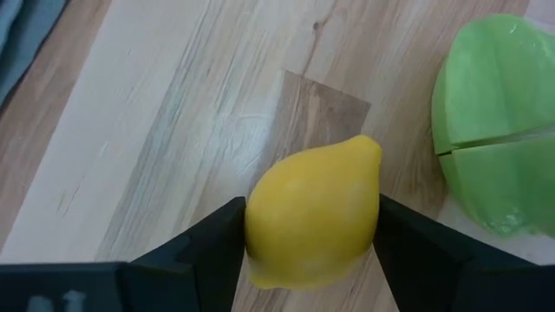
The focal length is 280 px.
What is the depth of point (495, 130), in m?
0.09
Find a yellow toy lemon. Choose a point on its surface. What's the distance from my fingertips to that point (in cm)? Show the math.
Where the fingertips would meet: at (306, 208), depth ≈ 11.0 cm
Yellow toy lemon: at (310, 215), depth ≈ 8.3 cm
Forward = object depth − fingertip depth = 8.3 − 11.0 = -2.7 cm
Right of the fingertips ≈ -0.1 cm
Down from the fingertips ≈ -0.3 cm
Straight-line distance = √(forward² + right² + down²) = √((-2.7)² + (-0.1)² + (-0.3)²) = 2.7 cm
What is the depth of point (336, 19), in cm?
12.4
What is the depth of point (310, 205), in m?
0.08
